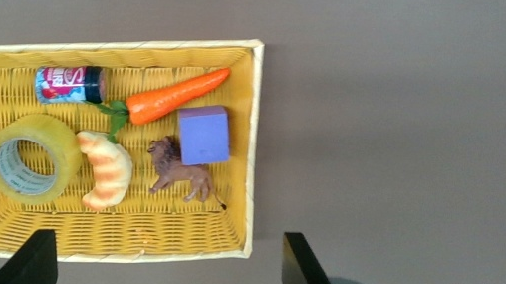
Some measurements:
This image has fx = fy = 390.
Operator: From the jaws, how far left or right is the tray at x=97, y=49 (centimetres)? Digits only. Use signs: + is left.
Robot: 10.6
Operator: Would the hand remain short of the tray at x=97, y=49 following a 60 centimetres forward move along its axis?
Robot: No
